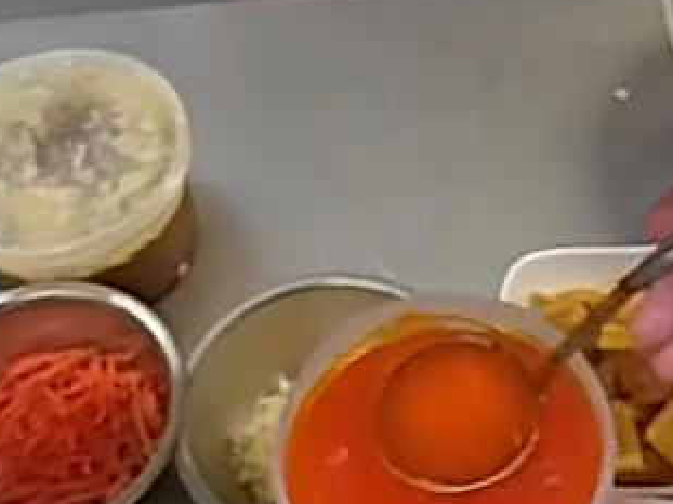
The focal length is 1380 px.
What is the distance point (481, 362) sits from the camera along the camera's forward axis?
0.52 m

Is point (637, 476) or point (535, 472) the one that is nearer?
point (535, 472)

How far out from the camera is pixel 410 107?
912 millimetres

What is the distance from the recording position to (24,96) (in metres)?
0.82

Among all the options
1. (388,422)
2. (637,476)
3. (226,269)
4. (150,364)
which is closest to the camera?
(388,422)

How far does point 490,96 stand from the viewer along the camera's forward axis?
0.91 metres

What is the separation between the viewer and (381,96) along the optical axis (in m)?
0.92

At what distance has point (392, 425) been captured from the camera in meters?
0.51

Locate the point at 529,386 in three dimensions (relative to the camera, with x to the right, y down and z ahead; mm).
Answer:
(72, 50, 512)

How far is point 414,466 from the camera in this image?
50.6 cm

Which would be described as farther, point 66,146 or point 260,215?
point 260,215

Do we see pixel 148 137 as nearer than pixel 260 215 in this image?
Yes

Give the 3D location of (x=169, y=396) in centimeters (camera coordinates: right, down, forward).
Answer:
(-8.8, 7.7, 74.2)

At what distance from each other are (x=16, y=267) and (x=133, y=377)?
8.8 cm

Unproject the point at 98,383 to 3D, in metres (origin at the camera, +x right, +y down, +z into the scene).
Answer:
(-0.127, 0.071, 0.754)

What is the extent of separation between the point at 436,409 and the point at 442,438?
0.036 feet

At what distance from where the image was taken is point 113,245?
766 millimetres

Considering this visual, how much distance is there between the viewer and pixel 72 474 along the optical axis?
0.73 m

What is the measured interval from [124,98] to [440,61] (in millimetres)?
225

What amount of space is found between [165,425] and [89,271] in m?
0.11

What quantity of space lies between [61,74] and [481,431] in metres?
0.42

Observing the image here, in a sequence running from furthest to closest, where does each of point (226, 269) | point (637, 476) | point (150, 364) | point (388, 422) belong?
point (226, 269), point (150, 364), point (637, 476), point (388, 422)
